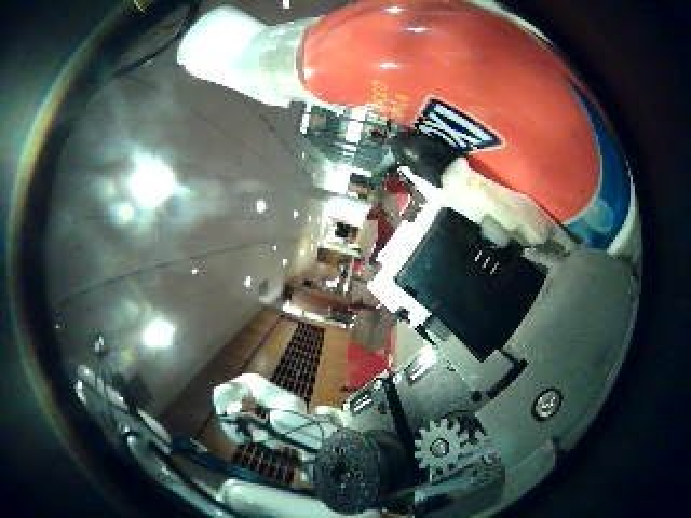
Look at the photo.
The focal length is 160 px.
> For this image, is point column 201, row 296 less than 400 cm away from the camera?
yep
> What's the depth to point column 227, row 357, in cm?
about 252.2 cm
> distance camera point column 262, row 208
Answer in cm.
about 325.0 cm
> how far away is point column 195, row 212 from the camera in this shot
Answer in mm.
about 1702 mm
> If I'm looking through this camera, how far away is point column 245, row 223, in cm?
about 284.3 cm
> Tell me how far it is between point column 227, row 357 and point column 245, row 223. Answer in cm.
about 271.6 cm
